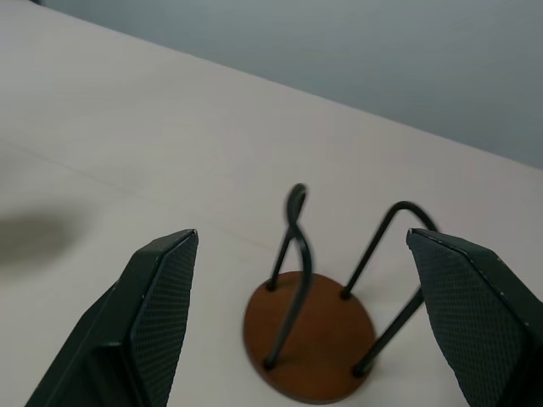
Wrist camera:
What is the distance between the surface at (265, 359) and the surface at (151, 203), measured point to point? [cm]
roughly 19.4 cm
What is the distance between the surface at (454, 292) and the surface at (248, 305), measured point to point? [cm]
roughly 20.8 cm
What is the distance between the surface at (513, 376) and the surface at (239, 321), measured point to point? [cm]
roughly 22.0 cm
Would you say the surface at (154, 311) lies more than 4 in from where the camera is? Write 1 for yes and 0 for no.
0
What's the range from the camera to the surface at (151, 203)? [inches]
The camera is 13.5 in from the surface at (151, 203).
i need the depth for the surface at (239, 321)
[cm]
26.2 cm, roughly.
